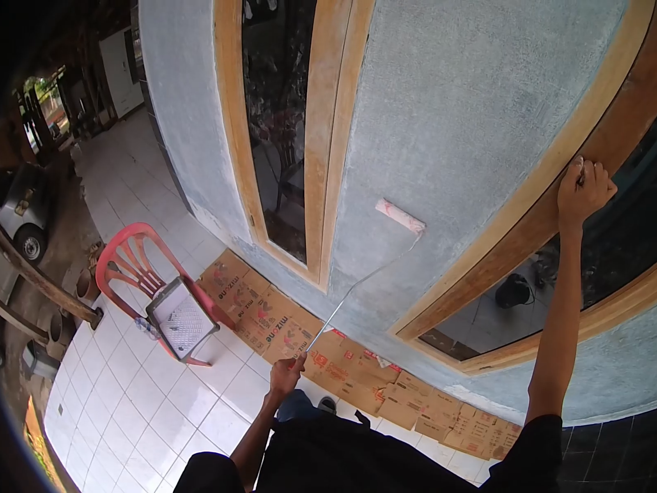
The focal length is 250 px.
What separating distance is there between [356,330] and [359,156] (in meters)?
1.069

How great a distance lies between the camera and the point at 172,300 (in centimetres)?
117.4

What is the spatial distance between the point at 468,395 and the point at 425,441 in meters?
0.410

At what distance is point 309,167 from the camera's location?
0.640 m

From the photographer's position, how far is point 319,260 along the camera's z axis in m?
1.001

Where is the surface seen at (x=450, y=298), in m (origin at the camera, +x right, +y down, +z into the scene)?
(0.343, 0.148, 0.650)

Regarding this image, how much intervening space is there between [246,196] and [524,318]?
2113 millimetres

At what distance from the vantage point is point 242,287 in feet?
5.560

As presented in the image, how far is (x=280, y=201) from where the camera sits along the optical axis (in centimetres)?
192.0

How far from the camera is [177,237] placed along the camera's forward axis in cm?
193.6

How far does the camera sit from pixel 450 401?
130.5 centimetres

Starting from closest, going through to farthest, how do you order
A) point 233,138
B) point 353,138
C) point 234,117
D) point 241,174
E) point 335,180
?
point 353,138, point 335,180, point 234,117, point 233,138, point 241,174

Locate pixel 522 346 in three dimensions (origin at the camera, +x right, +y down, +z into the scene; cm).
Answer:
(58.9, 31.4, 56.6)

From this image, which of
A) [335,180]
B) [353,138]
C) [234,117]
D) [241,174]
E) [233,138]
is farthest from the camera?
[241,174]

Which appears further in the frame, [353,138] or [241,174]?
[241,174]

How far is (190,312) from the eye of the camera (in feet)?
3.765

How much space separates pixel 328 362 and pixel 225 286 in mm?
877

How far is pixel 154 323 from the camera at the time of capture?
1062 mm

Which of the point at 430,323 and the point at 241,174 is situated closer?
the point at 430,323

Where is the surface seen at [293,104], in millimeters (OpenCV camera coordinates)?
(-93, -333, 527)

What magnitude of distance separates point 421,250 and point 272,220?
5.796 ft

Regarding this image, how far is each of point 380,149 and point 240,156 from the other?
0.559m

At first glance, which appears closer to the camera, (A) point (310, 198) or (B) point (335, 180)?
(B) point (335, 180)
